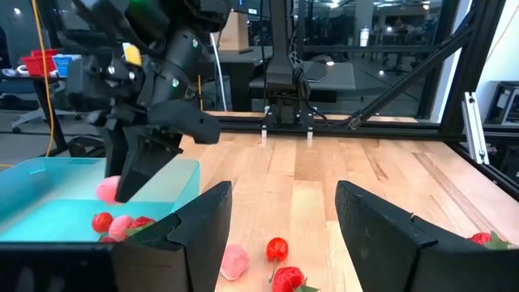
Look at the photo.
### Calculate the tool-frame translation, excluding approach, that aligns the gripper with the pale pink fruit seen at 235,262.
Left by 3.7 cm and down by 14.1 cm

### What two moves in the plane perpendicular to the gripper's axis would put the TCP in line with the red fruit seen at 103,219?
Left by 20.8 cm and down by 13.8 cm

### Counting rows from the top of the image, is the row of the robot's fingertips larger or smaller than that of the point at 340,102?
Larger

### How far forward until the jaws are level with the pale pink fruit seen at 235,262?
11.1 cm

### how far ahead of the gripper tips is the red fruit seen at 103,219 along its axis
17.7 cm

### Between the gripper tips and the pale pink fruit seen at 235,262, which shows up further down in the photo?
The pale pink fruit seen at 235,262

